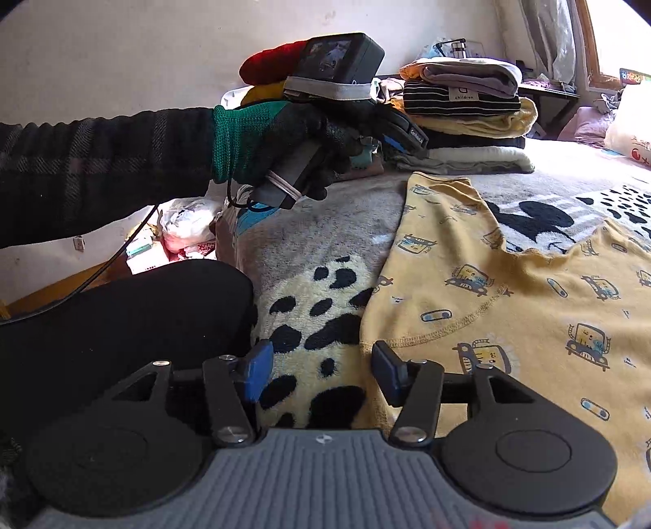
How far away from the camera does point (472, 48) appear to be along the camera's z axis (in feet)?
4.659

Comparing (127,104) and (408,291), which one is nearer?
(408,291)

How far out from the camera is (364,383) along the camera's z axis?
0.153m

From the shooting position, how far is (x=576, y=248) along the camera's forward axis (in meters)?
0.196

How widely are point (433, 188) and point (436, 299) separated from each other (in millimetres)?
226

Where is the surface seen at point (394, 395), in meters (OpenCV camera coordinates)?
(0.024, 0.040, 0.093)

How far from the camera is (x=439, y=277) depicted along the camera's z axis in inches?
8.27

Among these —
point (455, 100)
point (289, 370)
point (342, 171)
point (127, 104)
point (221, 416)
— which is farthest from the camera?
point (127, 104)

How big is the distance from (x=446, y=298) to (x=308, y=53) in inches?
10.23

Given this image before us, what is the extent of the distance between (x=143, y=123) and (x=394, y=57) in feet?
5.823

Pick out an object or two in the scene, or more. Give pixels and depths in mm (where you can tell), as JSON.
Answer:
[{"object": "yellow printed garment", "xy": [509, 293], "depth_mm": 179}, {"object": "floor", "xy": [32, 296]}, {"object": "patterned blanket", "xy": [317, 244], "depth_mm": 296}]

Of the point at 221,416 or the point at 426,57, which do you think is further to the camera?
the point at 426,57

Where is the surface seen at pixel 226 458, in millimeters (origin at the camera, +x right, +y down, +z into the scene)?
(-18, 35, 49)

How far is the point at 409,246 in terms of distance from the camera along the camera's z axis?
25.2cm

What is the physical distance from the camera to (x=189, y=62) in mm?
1220

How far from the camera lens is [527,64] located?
131.3 cm

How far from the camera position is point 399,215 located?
0.315 metres

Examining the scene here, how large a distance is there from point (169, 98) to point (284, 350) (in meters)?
1.699
